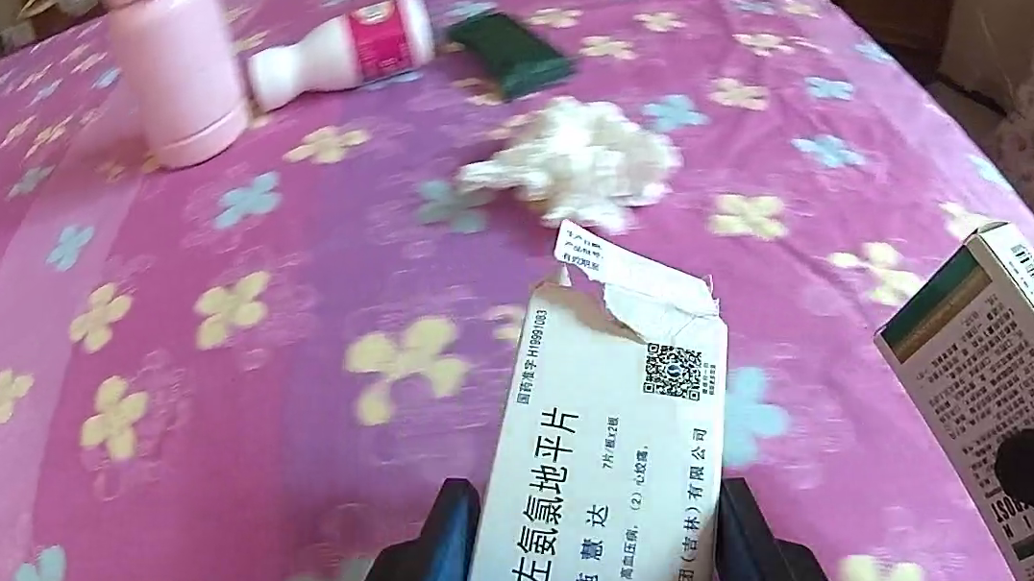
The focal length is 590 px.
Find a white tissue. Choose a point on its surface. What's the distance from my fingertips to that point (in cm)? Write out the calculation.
Where the fingertips would meet: pixel (587, 496), depth ≈ 13.1 cm
White tissue: pixel (581, 161), depth ≈ 24.9 cm
Forward = object depth - fingertip depth = 24.9 - 13.1 = 11.8 cm
Right of the fingertips ≈ -0.3 cm
Down from the fingertips ≈ -11.4 cm
Distance = sqrt(forward^2 + right^2 + down^2) = sqrt(11.8^2 + (-0.3)^2 + (-11.4)^2) = 16.4 cm
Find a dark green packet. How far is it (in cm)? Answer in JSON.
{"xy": [512, 53], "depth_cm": 32.8}
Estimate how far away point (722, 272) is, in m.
0.251
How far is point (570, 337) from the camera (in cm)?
12.2
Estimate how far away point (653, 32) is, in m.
0.397
